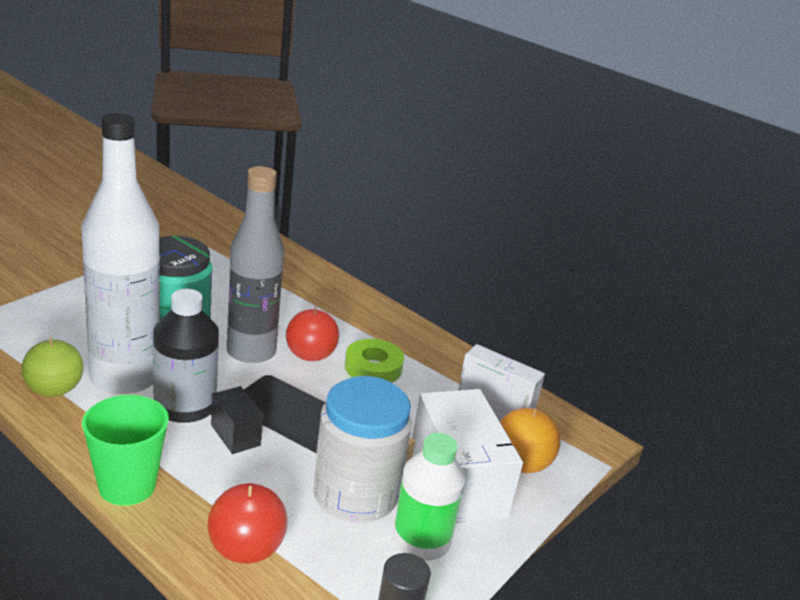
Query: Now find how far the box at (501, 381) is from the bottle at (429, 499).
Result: 22.7 centimetres
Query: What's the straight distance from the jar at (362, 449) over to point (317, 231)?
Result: 235.0 centimetres
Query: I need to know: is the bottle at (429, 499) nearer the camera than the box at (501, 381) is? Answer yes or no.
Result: Yes
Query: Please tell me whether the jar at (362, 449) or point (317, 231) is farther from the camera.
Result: Point (317, 231)
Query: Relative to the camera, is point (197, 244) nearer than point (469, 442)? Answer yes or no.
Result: No
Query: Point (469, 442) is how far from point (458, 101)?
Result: 385.9 centimetres
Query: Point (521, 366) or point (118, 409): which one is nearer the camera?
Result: Point (118, 409)
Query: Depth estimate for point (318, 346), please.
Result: 105.7 centimetres
